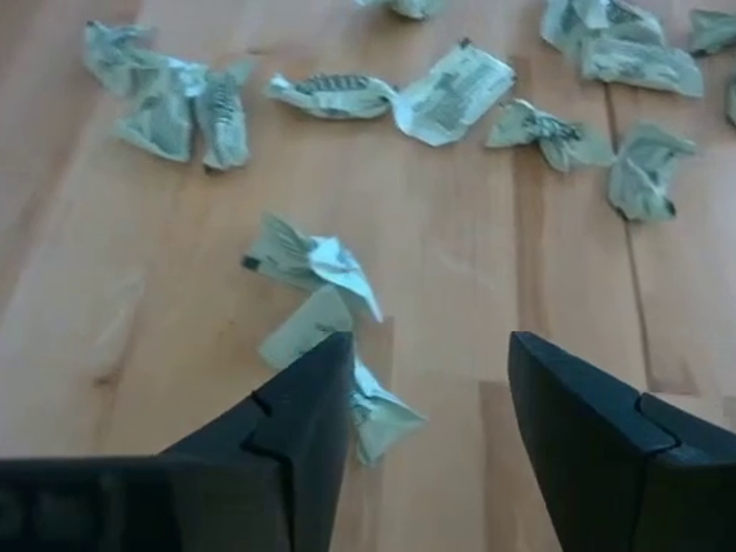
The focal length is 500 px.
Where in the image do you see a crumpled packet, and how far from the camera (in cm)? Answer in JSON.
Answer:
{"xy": [315, 267], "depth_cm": 15.9}

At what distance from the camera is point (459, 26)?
9.38 inches

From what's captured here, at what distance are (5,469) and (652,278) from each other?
0.196 metres

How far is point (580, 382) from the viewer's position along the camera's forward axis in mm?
81

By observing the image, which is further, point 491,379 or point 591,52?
point 591,52

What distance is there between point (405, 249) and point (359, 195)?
29 mm

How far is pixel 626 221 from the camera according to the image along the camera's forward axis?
191 millimetres

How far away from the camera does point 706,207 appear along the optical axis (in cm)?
19.4

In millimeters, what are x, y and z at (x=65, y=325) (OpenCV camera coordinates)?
(-103, 17, 175)

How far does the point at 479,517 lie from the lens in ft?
0.486

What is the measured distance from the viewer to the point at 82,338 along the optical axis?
6.83 inches

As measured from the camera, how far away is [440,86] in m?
0.218

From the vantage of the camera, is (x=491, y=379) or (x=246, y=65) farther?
(x=246, y=65)

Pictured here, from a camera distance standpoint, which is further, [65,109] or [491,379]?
[65,109]

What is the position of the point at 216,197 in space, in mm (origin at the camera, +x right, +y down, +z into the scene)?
(-58, -31, 197)

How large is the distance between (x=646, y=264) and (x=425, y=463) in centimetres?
11.1

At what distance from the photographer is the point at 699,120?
8.38 inches

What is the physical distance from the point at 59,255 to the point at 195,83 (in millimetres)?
87
